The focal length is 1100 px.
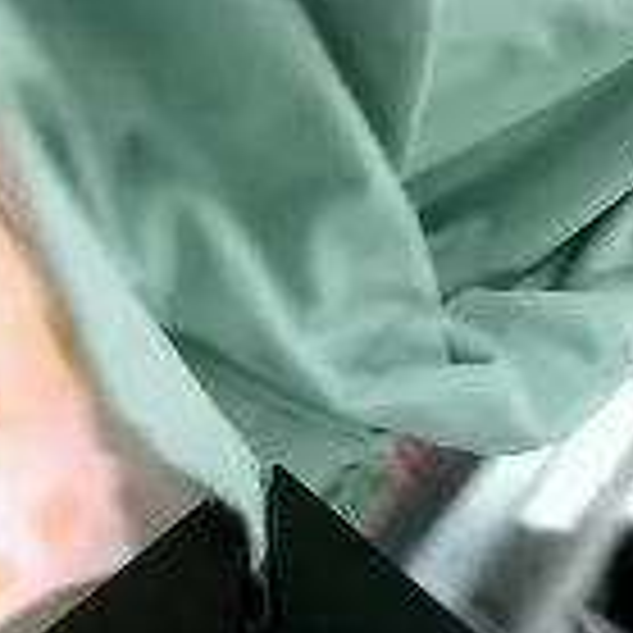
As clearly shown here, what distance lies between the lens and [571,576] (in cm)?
77.5

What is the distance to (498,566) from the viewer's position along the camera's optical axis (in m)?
0.750

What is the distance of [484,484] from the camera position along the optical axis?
0.765m

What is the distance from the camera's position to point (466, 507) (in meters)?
0.750

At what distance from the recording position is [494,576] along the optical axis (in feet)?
2.448

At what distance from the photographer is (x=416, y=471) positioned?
29.37 inches

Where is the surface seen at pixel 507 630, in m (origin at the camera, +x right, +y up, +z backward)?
(0.129, -0.212, -0.740)

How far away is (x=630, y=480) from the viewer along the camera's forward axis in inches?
33.50

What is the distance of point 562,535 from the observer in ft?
2.616

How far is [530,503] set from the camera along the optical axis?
2.571 ft
